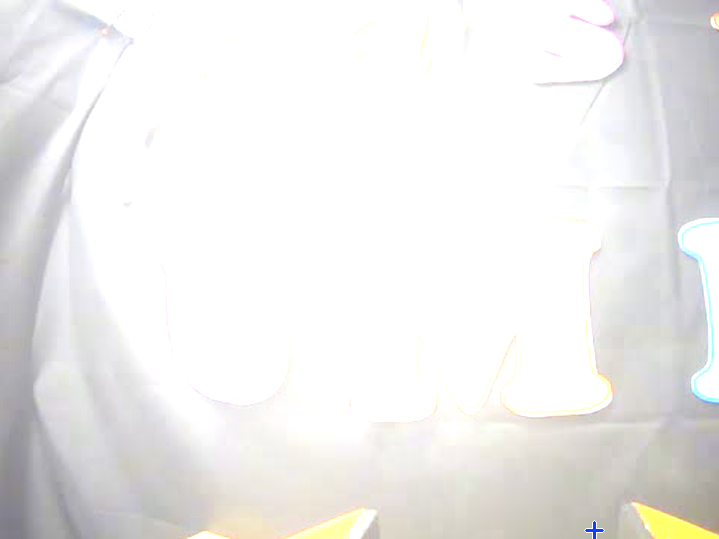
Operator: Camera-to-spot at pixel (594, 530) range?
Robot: ~533 mm.
